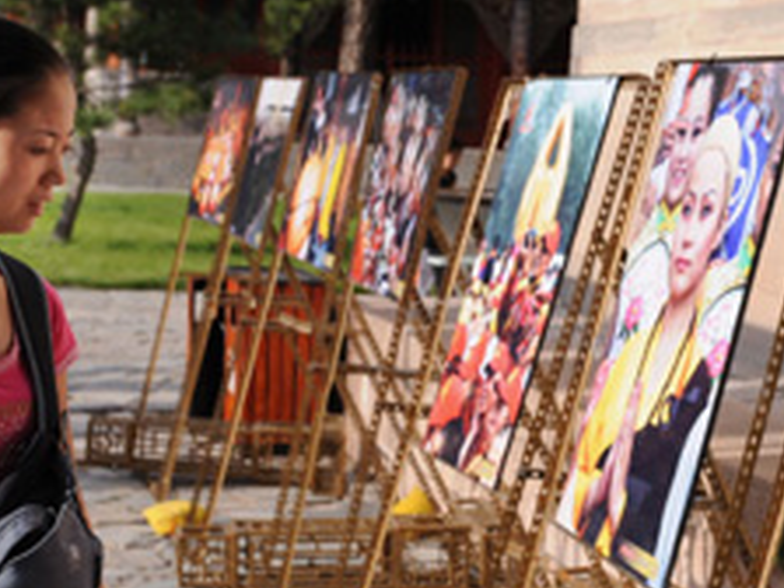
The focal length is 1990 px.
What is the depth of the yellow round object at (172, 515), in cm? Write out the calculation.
Edges: (142, 516), (193, 516)
True size ≈ 23.2 cm
Size in the image = 193 - 142 = 51 px
Distance = focal length · true size / size in the image = 1990 · 23.2 / 51 = 905.3 cm
